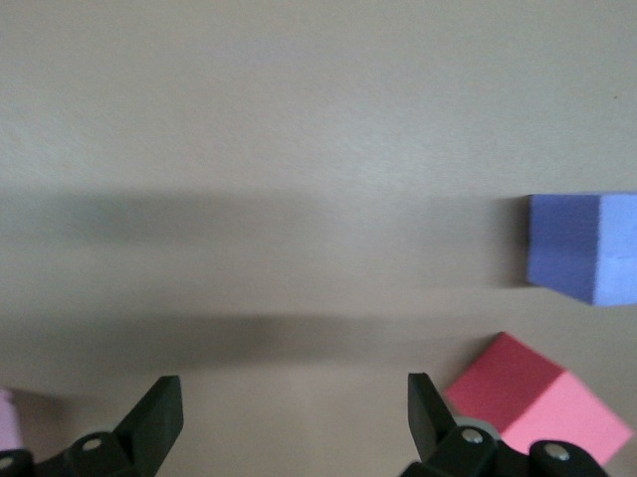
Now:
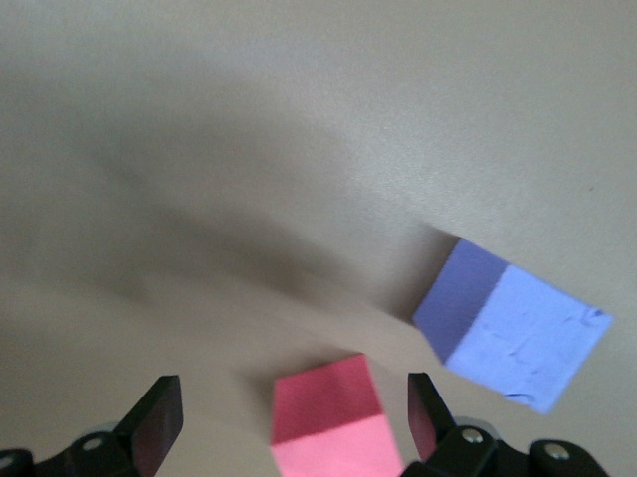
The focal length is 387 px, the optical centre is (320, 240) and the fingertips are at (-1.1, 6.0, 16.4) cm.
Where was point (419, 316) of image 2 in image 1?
[534, 276]
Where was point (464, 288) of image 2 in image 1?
[566, 234]
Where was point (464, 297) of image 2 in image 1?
[571, 241]
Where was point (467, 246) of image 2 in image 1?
[543, 199]
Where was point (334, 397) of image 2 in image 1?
[509, 378]
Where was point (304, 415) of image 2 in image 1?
[496, 408]
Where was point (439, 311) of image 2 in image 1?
[553, 263]
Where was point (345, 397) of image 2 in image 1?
[520, 374]
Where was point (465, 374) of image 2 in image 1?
[617, 301]
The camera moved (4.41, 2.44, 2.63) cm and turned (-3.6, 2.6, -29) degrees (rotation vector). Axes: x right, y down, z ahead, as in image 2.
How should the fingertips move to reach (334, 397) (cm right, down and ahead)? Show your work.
Match in image 1: (509, 378)
Lens distortion: small
Without the rotation = (509, 378) rotated by (3.6, -2.6, 29) degrees = (404, 416)
Disparity in x = 404 - 334 = 70 px
Pixels from centre = 404 - 320 = 84 px
Depth = (focal length × move right - pixels from centre × move ahead) / disparity = (387 × 4.41 - 84 × 2.63) / 70 = (1706.67 - 220.92) / 70 = 1485.75 / 70 = 21.2 cm
Right of the camera = (x - centre x) × depth / focal length = (334 - 320) × 21.2 / 387 = 0.8 cm
Down from the camera = (y - centre y) × depth / focal length = (397 - 240) × 21.2 / 387 = 8.6 cm
From the fingertips = (right, down, depth) - fingertips = (0.8, 8.6, 21.2) - (-1.1, 6.0, 16.4) = (1.9, 2.6, 4.8) cm
Between the fingers? no
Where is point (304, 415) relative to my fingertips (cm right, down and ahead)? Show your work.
Match in image 1: (496, 408)
Lens distortion: small
Without the rotation = (496, 408) rotated by (3.6, -2.6, 29) degrees = (379, 435)
Disparity in x = 379 - 304 = 75 px
Pixels from centre = 379 - 320 = 59 px
Depth = (focal length × move right - pixels from centre × move ahead) / disparity = (387 × 4.41 - 59 × 2.63) / 75 = (1706.67 - 155.17) / 75 = 1551.5 / 75 = 20.7 cm
Right of the camera = (x - centre x) × depth / focal length = (304 - 320) × 20.7 / 387 = -0.9 cm
Down from the camera = (y - centre y) × depth / focal length = (415 - 240) × 20.7 / 387 = 9.4 cm
From the fingertips = (right, down, depth) - fingertips = (-0.9, 9.4, 20.7) - (-1.1, 6.0, 16.4) = (0.2, 3.4, 4.3) cm
Between the fingers? no
